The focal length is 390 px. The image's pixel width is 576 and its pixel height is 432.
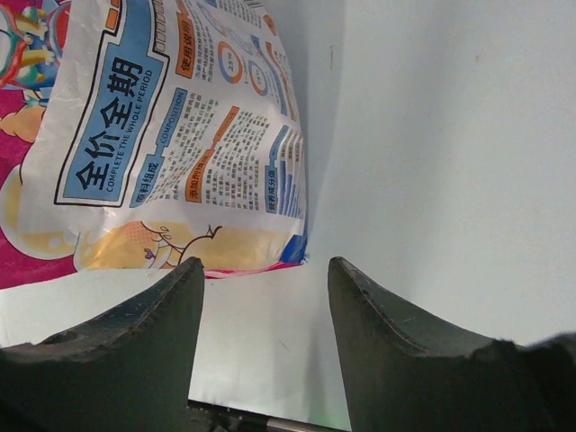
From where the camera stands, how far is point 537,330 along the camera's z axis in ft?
1.20

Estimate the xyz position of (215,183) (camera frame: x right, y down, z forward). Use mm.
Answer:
(-49, -22, 256)

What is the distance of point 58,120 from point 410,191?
325 mm

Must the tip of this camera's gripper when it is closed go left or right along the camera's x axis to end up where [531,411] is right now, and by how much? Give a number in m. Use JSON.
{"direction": "right", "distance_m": 0.034}

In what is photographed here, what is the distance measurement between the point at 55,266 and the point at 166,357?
0.12m

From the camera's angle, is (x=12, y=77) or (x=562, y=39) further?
(x=562, y=39)

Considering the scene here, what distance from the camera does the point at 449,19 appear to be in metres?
0.39

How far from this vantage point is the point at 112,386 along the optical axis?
0.06 metres

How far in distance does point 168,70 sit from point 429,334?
166 millimetres

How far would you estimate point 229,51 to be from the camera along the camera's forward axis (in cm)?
22.7

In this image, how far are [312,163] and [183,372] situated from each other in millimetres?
328

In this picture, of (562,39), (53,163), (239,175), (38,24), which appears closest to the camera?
(38,24)

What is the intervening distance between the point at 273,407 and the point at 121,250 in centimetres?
29.2

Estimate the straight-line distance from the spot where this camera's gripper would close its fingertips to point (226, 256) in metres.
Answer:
0.11

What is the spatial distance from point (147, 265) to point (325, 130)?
0.26 metres

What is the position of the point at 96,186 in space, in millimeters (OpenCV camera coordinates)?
(-93, -14, 183)

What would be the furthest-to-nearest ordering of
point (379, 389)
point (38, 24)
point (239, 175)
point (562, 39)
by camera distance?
point (562, 39)
point (239, 175)
point (38, 24)
point (379, 389)

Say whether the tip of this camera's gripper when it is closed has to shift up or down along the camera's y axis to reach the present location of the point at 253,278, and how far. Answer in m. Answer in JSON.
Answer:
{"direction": "down", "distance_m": 0.051}

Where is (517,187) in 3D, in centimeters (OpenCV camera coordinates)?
(21.4, -2.7, 37.2)

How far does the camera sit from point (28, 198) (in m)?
0.16

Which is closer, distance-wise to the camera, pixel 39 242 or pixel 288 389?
pixel 39 242

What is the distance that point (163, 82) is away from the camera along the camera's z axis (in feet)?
0.60

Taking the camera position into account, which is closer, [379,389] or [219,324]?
[379,389]

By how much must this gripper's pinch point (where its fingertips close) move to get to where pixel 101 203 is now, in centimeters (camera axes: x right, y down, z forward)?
(-8.4, -2.4, 3.9)

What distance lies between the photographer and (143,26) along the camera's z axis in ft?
0.55

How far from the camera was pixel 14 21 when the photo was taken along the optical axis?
123mm

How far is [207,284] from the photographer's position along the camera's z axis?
1.446 ft
